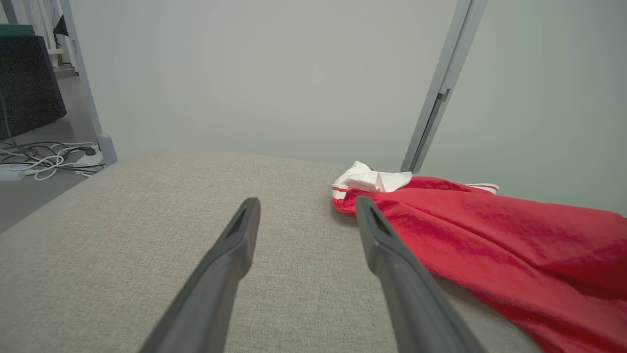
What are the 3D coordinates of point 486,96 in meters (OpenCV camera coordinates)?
(0.478, -0.258, 0.652)

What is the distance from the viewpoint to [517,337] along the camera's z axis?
19.6 cm

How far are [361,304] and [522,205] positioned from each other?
20.4 centimetres

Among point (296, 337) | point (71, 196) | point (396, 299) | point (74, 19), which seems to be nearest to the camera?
point (396, 299)

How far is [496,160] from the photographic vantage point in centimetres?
74.3

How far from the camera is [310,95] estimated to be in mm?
663

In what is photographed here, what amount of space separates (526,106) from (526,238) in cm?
63.6

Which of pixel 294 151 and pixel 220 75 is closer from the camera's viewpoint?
pixel 220 75

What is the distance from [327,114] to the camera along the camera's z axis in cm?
68.8

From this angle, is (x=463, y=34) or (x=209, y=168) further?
(x=463, y=34)

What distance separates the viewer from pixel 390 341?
18.0 centimetres

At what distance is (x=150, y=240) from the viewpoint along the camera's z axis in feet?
0.778

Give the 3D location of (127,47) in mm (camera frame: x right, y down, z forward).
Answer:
(-493, -376, 605)

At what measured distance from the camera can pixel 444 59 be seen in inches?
23.92

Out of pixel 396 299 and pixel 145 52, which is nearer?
pixel 396 299

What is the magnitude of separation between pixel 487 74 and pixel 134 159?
84.0cm

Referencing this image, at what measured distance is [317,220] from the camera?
11.40 inches

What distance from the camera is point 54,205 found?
0.919 ft

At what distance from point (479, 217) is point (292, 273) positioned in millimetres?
216

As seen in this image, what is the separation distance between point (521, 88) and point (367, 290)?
76.4 cm

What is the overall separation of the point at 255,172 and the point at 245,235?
0.313 meters

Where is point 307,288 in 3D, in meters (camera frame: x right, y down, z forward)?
(-0.006, 0.087, 0.212)

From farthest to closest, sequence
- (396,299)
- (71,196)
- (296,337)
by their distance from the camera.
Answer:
(71,196)
(296,337)
(396,299)
